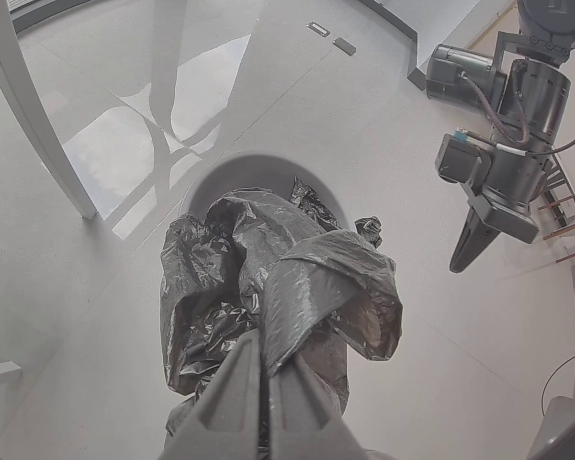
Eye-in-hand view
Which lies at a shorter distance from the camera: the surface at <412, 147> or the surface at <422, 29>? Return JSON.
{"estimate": "surface at <412, 147>"}
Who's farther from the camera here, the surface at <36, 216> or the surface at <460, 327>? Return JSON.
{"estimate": "surface at <460, 327>"}
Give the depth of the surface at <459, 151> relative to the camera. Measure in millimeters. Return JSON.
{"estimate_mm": 182}
